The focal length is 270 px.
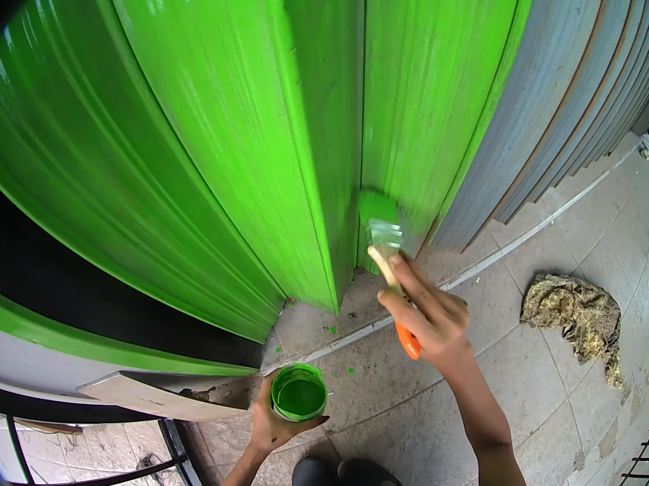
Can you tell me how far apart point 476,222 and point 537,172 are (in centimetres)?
18.2

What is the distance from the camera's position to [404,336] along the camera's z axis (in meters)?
0.22

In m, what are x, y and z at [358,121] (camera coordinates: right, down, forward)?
(0.031, -0.119, 0.237)

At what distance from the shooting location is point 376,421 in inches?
17.93

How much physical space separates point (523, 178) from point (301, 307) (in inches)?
21.80

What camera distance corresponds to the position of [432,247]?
1.938 ft

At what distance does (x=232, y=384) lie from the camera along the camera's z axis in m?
0.51

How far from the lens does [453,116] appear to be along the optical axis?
18.7 centimetres

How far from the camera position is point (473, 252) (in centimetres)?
58.6

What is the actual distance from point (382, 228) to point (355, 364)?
1.185ft

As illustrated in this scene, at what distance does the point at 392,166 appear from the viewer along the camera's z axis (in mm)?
275

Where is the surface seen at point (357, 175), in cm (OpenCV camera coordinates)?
(3.9, -8.1, 30.7)

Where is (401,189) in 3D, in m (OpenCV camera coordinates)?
(0.090, -0.064, 0.301)

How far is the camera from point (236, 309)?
35.1 cm

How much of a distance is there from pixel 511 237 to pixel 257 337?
2.208ft

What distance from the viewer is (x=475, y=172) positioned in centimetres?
34.7
